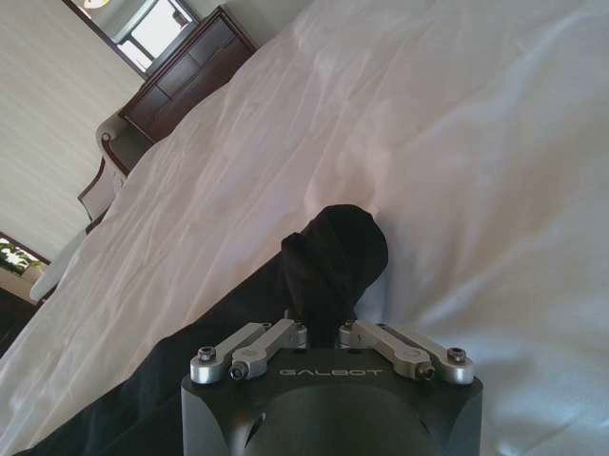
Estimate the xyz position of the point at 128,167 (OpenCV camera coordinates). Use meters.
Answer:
(-1.354, -0.505, 2.935)

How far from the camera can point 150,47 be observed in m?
3.105

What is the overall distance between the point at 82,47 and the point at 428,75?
3.628m

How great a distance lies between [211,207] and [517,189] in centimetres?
40.6

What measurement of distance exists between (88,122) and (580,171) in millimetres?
3942

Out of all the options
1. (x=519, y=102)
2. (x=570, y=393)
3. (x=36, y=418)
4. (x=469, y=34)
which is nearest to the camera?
(x=570, y=393)

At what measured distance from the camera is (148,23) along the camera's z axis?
3018mm

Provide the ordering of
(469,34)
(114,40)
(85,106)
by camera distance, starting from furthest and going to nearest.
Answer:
(85,106)
(114,40)
(469,34)

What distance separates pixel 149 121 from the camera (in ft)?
9.817

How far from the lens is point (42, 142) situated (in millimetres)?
3441

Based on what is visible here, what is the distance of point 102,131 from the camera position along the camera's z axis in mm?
2763

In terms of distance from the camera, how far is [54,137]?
3427 mm

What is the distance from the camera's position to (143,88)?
9.381ft

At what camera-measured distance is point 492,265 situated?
0.192 m

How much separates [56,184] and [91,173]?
14.98 inches

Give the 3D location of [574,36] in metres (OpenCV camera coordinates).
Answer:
(0.185, -0.132, 0.249)

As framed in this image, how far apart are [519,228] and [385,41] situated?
381 millimetres

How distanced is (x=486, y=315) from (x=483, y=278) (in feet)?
0.070

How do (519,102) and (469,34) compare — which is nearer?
(519,102)

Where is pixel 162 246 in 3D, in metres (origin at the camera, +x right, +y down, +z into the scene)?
(-0.211, 0.023, 0.570)

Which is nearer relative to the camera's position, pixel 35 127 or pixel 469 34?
pixel 469 34

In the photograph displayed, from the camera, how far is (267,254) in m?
0.356

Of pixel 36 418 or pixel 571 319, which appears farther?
pixel 36 418
